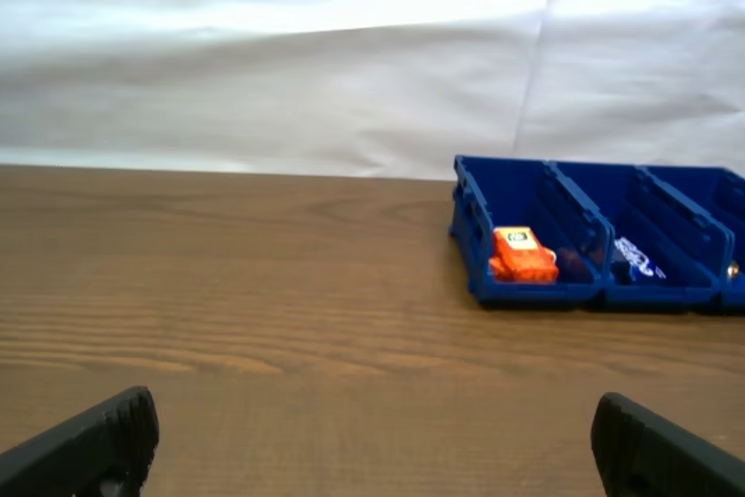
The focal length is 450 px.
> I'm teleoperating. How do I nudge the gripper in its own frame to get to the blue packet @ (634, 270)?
right: 218 mm / down: 117 mm / forward: 292 mm
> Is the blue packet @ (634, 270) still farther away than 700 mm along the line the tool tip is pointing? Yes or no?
no
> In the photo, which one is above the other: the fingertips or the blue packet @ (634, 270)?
the blue packet @ (634, 270)
